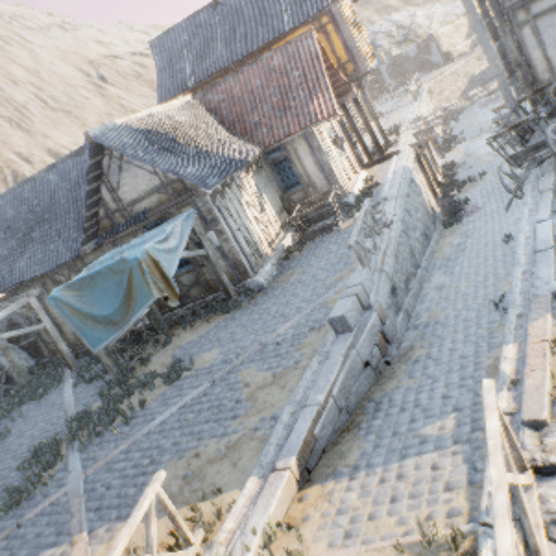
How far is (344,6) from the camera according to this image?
25.1 meters

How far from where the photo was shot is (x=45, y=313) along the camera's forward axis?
789 inches

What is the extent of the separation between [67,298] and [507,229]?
45.2ft

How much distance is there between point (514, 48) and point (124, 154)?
453 inches

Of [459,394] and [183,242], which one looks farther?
[183,242]

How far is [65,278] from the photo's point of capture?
20.3 m

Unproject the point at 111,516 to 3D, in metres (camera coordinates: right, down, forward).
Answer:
(-2.80, 3.96, 10.41)

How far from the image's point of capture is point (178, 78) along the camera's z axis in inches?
1052

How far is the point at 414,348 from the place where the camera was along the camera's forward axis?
12.4 m

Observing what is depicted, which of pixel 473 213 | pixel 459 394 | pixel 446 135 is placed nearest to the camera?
pixel 459 394

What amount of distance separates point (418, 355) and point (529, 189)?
5.35 meters

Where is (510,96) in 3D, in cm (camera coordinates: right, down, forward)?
(683, -537, 1684)

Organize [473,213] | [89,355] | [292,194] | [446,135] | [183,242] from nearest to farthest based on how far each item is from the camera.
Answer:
[183,242]
[89,355]
[292,194]
[473,213]
[446,135]

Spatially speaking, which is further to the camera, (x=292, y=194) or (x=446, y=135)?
(x=446, y=135)

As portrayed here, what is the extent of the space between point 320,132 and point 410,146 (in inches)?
261

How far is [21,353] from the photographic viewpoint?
24.5 meters

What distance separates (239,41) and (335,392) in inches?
784

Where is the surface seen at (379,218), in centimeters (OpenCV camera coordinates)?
(309, -187, 1777)

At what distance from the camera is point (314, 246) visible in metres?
19.3

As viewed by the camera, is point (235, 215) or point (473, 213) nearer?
point (235, 215)

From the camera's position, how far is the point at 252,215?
19511mm

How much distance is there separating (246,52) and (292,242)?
9.68 meters

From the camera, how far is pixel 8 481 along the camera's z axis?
563 inches
